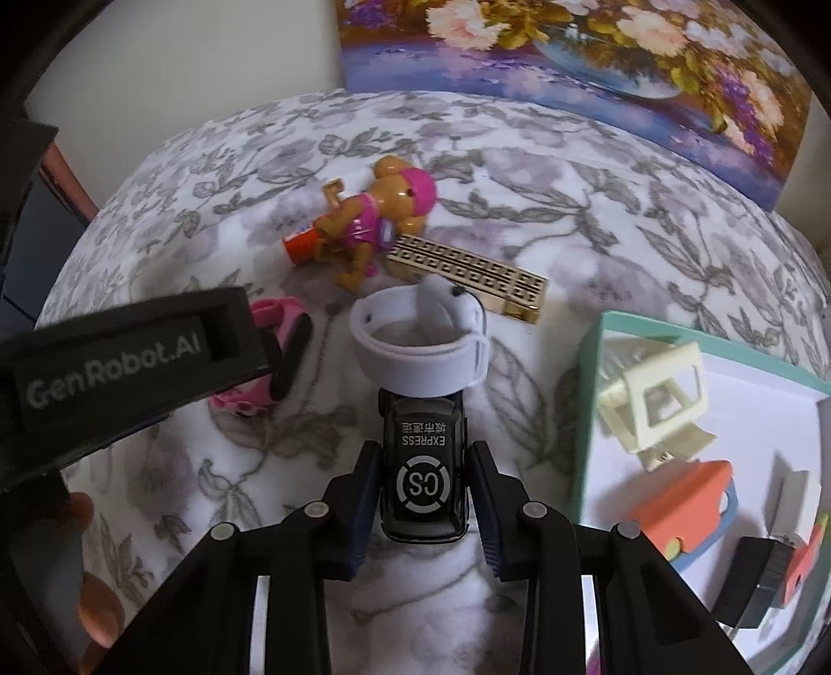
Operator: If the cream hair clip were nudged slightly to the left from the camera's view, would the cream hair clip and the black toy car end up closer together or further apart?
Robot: closer together
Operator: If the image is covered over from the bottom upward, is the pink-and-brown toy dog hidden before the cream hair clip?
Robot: no
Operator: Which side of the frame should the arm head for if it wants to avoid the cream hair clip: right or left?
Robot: left
